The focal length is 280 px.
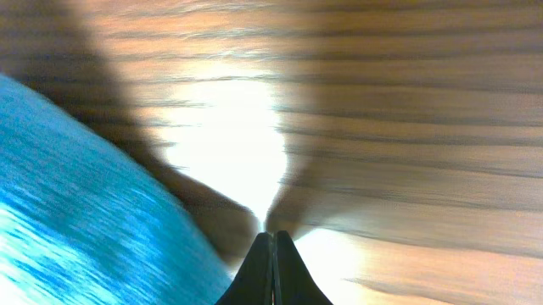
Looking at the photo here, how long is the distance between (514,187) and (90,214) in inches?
4.69

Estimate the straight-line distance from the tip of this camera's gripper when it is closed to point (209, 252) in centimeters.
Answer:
2.2

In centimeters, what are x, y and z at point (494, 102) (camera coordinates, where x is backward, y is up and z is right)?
(-6.1, 1.1, 5.1)

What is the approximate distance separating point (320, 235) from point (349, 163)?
0.03 meters

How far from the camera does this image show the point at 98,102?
3.47 inches

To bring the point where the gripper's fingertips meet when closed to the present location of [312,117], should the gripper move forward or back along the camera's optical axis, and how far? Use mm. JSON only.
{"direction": "back", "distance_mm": 21}

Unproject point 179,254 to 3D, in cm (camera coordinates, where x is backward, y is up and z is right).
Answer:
(-9.1, -3.4, -3.0)

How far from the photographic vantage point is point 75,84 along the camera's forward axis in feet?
0.28

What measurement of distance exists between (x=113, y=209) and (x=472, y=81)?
10.4cm

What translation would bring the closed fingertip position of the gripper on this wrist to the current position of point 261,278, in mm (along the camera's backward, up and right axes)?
(32, 6, -1)

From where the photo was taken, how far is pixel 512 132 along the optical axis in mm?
63

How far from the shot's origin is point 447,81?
0.06 metres

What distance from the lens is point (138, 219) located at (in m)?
0.09

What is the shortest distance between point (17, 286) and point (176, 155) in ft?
0.19

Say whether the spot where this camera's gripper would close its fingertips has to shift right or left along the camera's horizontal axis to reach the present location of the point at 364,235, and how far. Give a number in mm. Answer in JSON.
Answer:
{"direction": "right", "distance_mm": 31}

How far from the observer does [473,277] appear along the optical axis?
0.09 m

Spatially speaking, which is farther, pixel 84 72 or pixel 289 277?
pixel 84 72

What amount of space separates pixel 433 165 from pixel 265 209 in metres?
0.05

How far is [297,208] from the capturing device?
0.09m

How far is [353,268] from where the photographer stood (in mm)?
99

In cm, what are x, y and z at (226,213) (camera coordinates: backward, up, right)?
(-10.0, -2.2, -1.5)

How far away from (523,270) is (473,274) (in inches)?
0.49

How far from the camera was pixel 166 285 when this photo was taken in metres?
0.09

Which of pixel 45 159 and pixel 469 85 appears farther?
pixel 45 159
